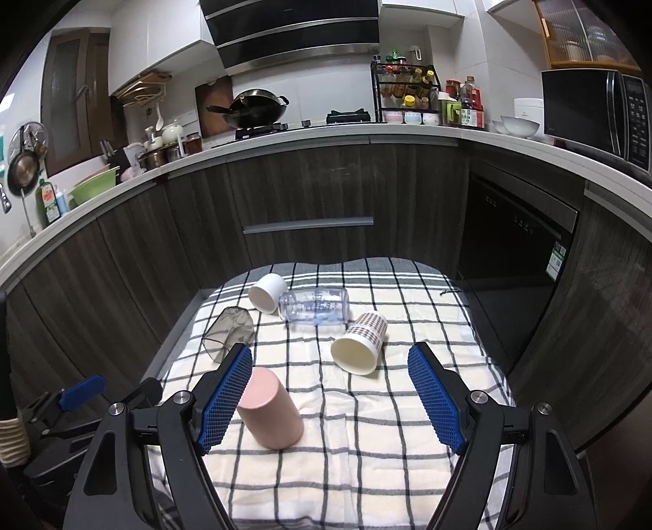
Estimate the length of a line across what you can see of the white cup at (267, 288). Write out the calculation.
Physical span ≈ 8.4 cm
Edges: (256, 308), (277, 274)
Span in pixels = sqrt((277 - 256)^2 + (308 - 274)^2) = 40 px
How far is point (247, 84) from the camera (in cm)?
113.4
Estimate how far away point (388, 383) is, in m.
0.34
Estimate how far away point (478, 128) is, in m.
0.76
